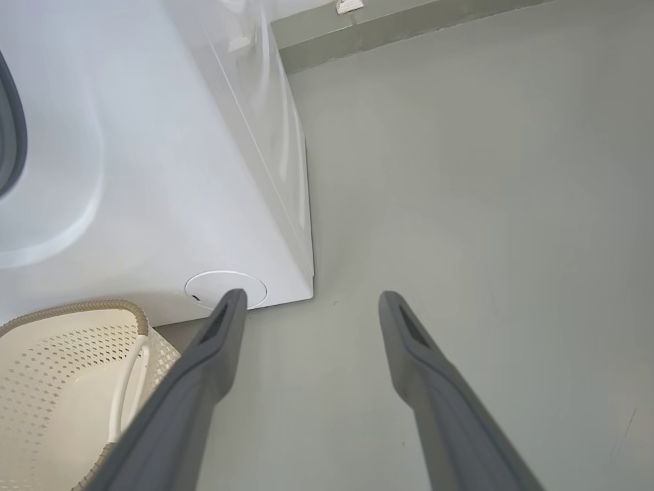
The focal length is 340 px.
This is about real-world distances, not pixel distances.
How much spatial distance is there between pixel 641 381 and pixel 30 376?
2.375 ft

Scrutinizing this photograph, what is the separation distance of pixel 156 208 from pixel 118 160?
0.055 metres

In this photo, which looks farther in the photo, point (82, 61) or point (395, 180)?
point (395, 180)

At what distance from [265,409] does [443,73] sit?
728 mm

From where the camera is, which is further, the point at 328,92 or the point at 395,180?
the point at 328,92

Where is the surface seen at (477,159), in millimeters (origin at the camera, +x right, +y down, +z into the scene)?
(242, -138, 548)

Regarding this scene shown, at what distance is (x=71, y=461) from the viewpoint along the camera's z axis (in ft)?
1.302

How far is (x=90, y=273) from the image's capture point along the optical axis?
1.171ft

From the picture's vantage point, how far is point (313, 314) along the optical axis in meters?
0.446

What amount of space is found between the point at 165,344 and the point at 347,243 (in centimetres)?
28.4

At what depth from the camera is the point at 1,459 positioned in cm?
36.3

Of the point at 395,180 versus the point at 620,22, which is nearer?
the point at 395,180

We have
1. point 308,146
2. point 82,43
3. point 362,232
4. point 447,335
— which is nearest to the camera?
point 82,43

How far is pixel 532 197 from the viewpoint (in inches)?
18.81

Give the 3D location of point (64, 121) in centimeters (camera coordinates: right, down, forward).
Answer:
(-20.3, -9.6, 23.6)

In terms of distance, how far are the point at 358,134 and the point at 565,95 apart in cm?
36.2

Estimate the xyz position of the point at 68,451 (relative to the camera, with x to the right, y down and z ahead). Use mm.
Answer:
(-349, 280, 408)

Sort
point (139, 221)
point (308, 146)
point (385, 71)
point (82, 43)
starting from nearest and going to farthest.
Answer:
point (82, 43)
point (139, 221)
point (308, 146)
point (385, 71)

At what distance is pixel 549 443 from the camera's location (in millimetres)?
308

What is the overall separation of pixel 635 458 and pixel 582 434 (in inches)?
1.64

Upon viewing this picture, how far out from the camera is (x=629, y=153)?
0.482 metres

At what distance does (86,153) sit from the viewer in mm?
256

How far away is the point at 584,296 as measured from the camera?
38.1 cm
